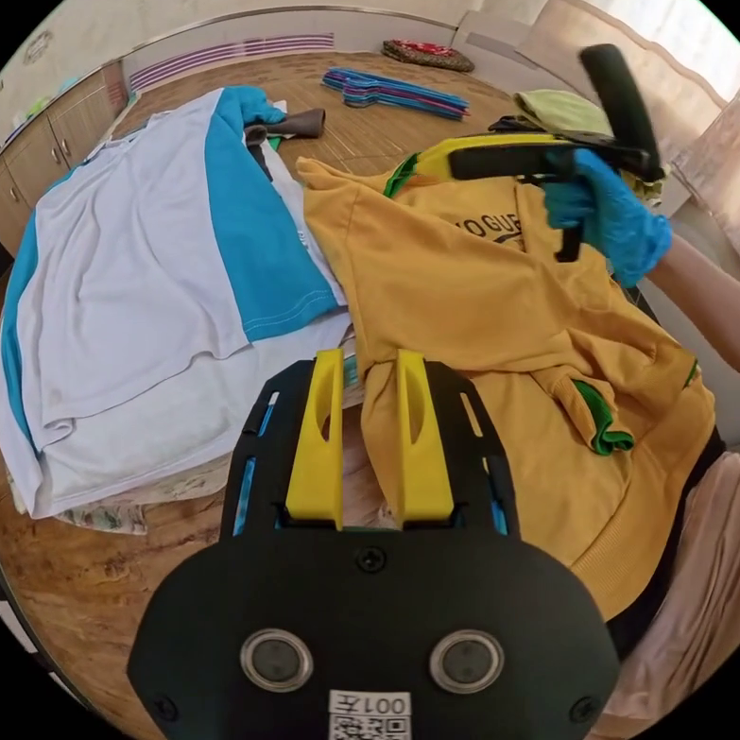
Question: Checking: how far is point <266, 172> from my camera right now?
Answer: 26.1 centimeters.

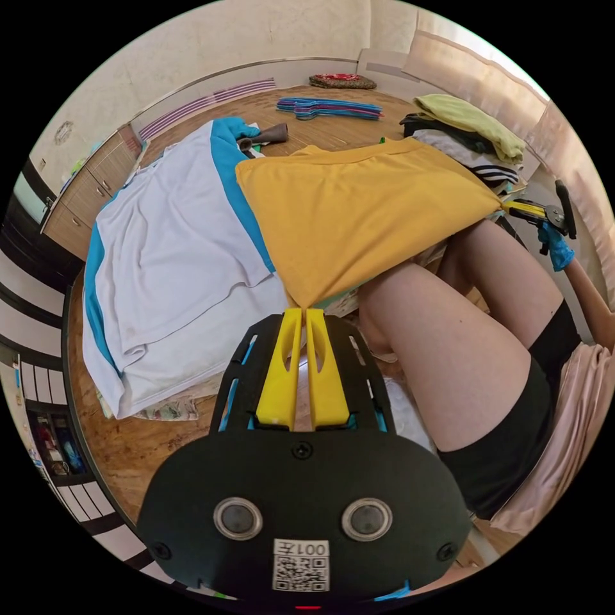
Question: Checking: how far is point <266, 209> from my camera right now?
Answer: 20.7 centimeters.

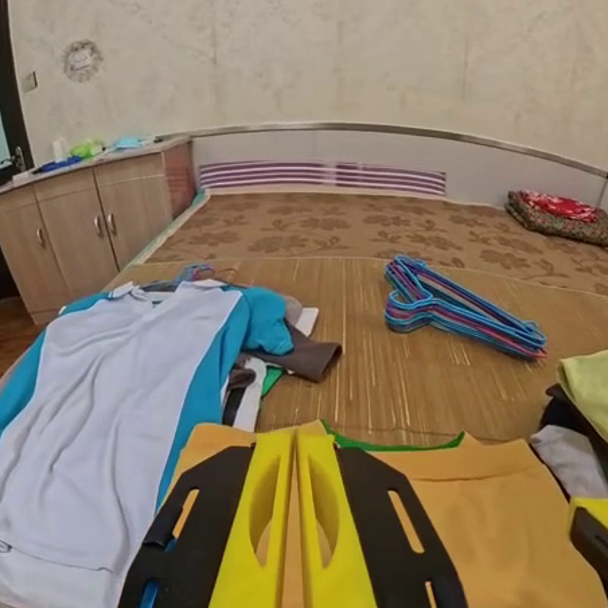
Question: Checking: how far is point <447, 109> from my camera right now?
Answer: 181.2 centimeters.

